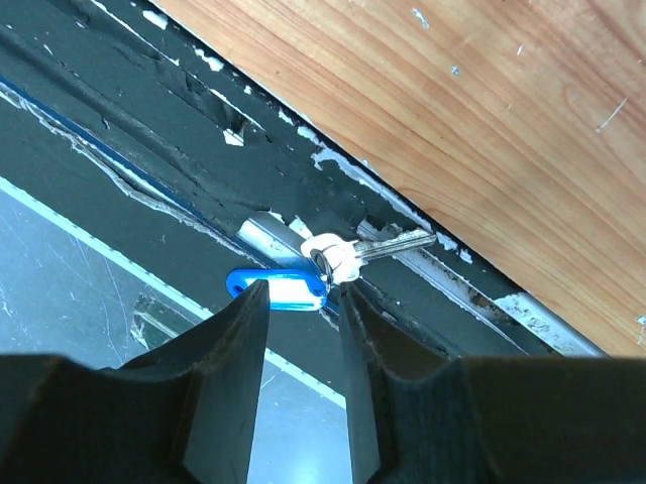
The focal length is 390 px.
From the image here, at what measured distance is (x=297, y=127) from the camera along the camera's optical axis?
0.426 ft

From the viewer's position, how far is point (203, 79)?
0.420ft

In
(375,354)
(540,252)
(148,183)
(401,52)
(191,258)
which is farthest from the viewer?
(191,258)

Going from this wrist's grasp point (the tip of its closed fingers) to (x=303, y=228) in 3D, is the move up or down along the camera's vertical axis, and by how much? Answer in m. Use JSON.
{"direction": "up", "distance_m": 0.024}

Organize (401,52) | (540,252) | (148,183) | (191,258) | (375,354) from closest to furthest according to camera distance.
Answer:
1. (375,354)
2. (401,52)
3. (540,252)
4. (148,183)
5. (191,258)

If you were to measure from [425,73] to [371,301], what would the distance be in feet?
0.318

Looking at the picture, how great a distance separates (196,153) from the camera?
0.148m

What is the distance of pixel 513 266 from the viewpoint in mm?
138

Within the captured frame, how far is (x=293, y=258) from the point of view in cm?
16.7

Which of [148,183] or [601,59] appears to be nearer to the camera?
[601,59]

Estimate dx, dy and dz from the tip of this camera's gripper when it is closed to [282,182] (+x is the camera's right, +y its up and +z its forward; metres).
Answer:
(-0.007, 0.041, -0.004)

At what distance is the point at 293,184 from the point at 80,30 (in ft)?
0.287

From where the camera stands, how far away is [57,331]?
27.1 centimetres

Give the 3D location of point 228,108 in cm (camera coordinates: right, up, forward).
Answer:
(-3.1, 4.4, 13.3)

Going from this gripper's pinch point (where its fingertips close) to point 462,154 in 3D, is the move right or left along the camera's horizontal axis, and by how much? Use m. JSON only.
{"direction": "right", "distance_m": 0.050}

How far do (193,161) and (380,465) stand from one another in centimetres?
12.3

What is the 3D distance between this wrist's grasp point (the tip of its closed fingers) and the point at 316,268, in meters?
0.016

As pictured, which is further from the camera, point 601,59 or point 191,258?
point 191,258

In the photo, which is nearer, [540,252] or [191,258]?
[540,252]

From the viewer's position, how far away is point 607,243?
0.403 feet

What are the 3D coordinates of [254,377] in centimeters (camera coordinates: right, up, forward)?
(-1.9, -4.1, 11.7)

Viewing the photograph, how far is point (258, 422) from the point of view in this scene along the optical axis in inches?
10.70

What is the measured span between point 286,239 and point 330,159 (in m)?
0.043

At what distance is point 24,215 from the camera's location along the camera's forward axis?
198mm

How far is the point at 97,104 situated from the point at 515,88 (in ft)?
0.468

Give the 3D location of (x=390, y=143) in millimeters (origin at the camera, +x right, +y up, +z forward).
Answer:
(22, 30, 123)

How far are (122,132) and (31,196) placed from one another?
0.243ft
